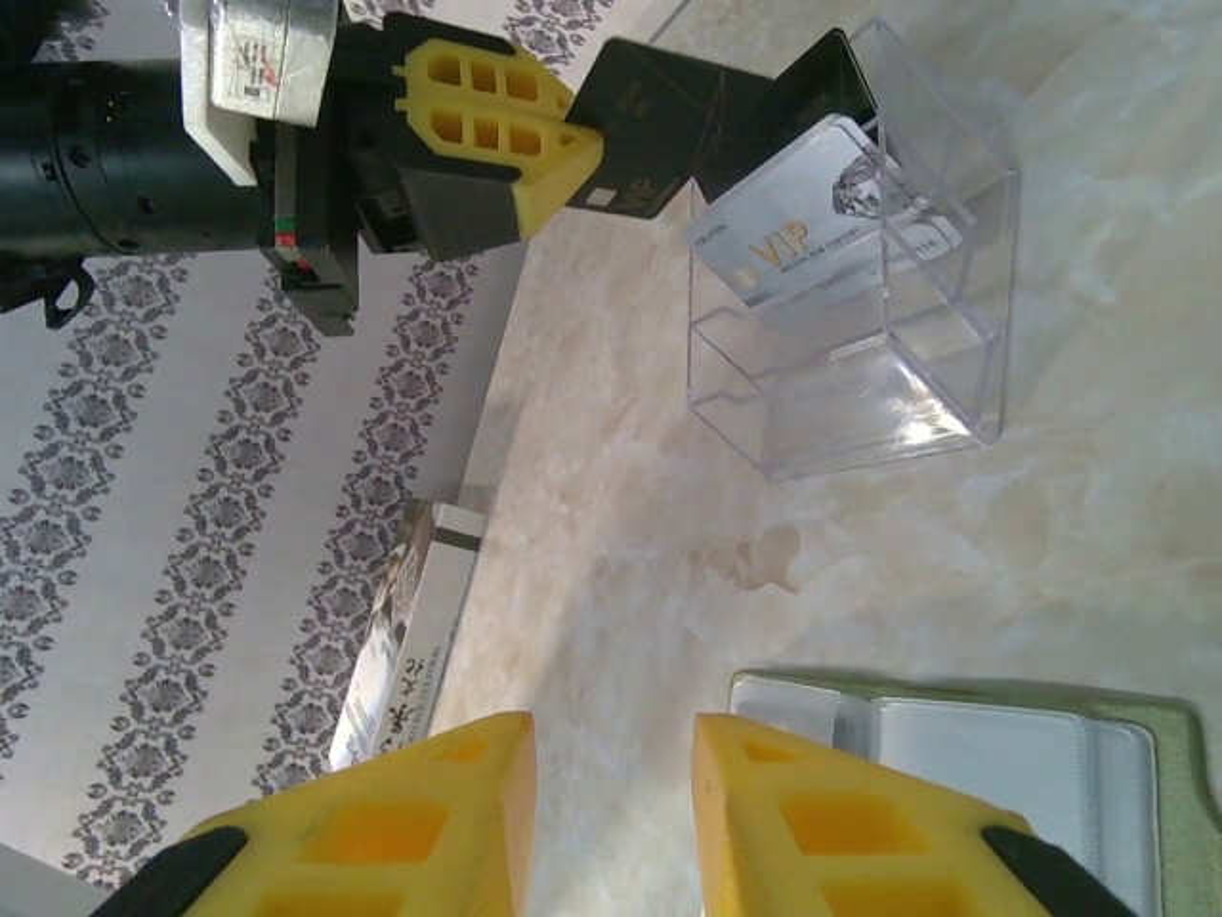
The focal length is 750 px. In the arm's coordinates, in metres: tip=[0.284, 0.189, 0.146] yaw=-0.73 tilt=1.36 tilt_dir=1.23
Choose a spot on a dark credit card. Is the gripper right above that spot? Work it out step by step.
Dark credit card: pixel (669, 113)
Where the gripper would land: (1214, 859)
Offset right in the picture ≈ -0.008 m
Offset up in the picture ≈ 0.204 m
Picture right, in the arm's axes = (cos(yaw), sin(yaw)) = (cos(-0.73), sin(-0.73)) = (0.745, -0.667)
Picture up, in the arm's axes = (-sin(yaw), cos(yaw)) = (0.667, 0.745)
Move = offset right · picture right + offset up · picture up = -0.008 · (0.745, -0.667) + 0.204 · (0.667, 0.745) = (0.130, 0.157) m
Target = tip + move = (0.284, 0.189) + (0.130, 0.157) = (0.414, 0.346) m
Distance to move = √(0.130² + 0.157²) = 0.204 m
Lined up (within 0.02 m)? 0.204 ≥ 0.02, so no
